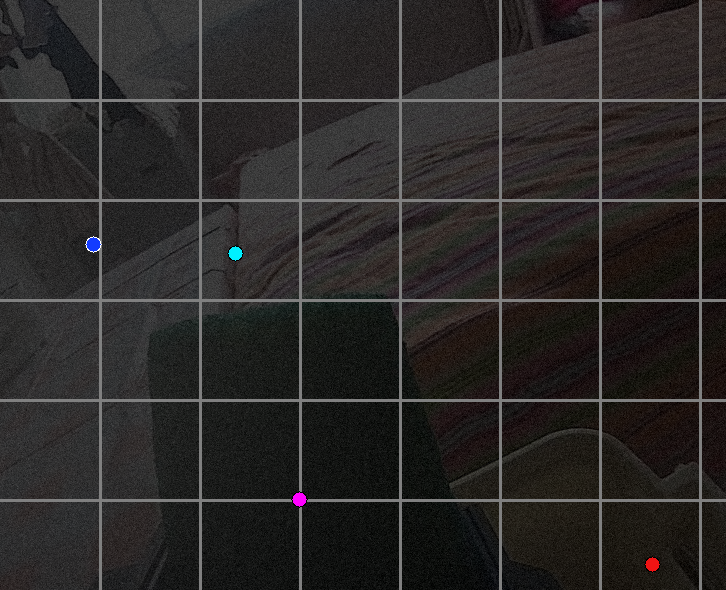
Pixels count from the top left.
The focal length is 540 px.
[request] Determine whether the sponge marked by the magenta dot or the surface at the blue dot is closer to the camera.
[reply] sponge marked by the magenta dot
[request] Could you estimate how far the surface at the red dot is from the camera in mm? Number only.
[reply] 181
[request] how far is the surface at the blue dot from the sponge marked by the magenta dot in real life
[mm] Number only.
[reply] 2352
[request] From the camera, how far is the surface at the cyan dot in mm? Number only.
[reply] 804
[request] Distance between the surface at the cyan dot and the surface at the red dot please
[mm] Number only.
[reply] 719
